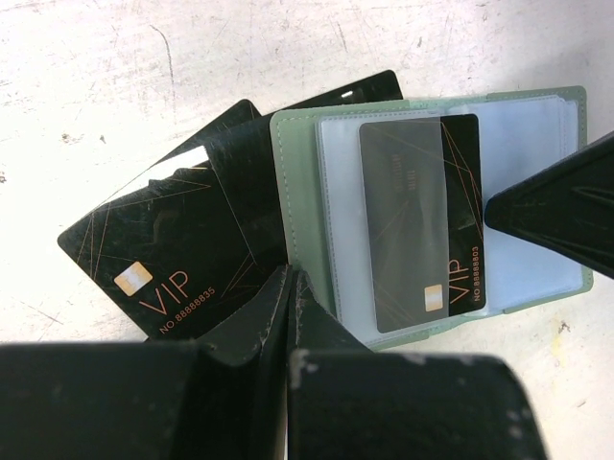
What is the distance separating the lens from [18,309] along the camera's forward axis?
0.128m

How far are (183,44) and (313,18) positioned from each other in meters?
0.051

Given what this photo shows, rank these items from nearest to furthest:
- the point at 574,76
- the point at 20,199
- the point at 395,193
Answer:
the point at 20,199 → the point at 395,193 → the point at 574,76

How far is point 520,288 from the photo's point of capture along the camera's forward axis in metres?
0.177

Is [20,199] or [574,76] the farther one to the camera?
[574,76]

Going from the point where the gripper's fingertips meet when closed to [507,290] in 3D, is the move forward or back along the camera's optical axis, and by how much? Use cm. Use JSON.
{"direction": "forward", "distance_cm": 2.5}

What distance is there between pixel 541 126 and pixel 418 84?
6.2cm

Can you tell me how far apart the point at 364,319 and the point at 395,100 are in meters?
0.092

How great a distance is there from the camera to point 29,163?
0.124 m

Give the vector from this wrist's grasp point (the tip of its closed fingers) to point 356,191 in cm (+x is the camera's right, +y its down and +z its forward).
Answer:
(2.5, -3.4, 0.0)

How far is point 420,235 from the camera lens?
156 mm

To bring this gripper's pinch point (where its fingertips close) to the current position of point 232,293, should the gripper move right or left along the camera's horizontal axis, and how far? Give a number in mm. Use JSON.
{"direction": "left", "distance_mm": 23}

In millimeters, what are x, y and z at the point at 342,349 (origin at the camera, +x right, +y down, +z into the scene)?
(8, 23, 75)

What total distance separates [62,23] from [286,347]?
0.128m

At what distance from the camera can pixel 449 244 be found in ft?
0.523

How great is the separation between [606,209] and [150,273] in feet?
0.520

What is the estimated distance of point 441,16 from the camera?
16.3 cm

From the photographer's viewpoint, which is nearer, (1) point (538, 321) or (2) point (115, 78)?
(2) point (115, 78)

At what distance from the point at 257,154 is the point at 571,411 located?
222 mm

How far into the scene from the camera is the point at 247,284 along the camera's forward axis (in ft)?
0.488

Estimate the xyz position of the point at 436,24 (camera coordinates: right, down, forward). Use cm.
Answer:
(5.7, -9.1, 16.2)

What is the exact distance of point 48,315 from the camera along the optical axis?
0.131m

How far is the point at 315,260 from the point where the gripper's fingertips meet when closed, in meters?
0.011

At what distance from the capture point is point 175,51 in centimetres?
13.4

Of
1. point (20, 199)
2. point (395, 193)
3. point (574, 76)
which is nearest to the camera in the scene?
point (20, 199)

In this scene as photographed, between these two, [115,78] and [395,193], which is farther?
[395,193]

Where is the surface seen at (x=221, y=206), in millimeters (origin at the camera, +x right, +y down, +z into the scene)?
(-32, -11, 143)
